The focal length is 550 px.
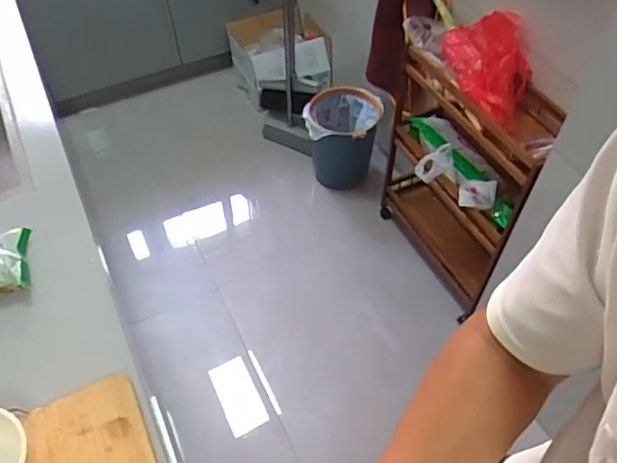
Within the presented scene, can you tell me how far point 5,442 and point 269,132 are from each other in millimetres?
1688

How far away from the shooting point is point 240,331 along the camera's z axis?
1629 millimetres

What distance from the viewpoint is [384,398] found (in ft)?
5.32

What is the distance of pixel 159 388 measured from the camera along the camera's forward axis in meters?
1.50

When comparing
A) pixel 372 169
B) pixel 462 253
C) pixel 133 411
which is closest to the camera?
pixel 133 411

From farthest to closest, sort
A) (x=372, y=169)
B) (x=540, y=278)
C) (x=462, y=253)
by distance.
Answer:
(x=372, y=169)
(x=462, y=253)
(x=540, y=278)

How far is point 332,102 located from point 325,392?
1.03 m

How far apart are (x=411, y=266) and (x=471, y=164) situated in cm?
42.7

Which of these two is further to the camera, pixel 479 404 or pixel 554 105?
pixel 554 105

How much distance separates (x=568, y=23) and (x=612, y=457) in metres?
1.27

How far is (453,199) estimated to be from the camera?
4.860ft

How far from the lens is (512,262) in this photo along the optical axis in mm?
1322

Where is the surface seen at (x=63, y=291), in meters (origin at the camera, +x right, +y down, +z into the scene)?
(-0.385, 0.095, 0.857)

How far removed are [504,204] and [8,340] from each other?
3.825 feet

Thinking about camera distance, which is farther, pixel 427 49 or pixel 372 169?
pixel 372 169

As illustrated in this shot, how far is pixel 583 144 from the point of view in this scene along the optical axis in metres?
1.04

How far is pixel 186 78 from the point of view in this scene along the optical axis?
7.419 ft

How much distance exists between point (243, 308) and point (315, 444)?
1.456ft

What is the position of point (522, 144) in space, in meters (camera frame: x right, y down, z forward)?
(0.486, -0.196, 1.237)

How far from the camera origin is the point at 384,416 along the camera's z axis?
5.253ft

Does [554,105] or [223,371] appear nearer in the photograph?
[554,105]

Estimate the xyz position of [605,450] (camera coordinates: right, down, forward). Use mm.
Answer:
(179, 132, 330)

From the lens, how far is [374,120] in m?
1.91
